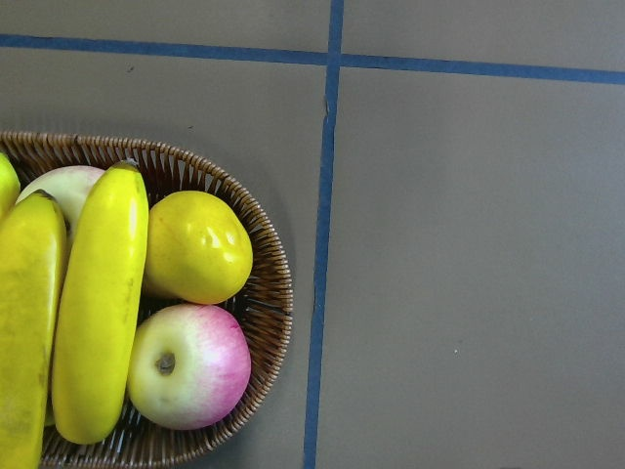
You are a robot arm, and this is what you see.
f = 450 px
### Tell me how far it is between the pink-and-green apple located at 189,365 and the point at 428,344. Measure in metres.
Close to 0.189 m.

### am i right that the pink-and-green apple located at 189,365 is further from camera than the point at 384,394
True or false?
false

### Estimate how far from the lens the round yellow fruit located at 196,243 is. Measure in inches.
I'd estimate 10.9 in.

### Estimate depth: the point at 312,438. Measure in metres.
0.361 m or so.

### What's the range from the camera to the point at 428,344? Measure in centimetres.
Somewhere near 36.2 cm.

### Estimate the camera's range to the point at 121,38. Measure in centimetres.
Maybe 35.6 cm.

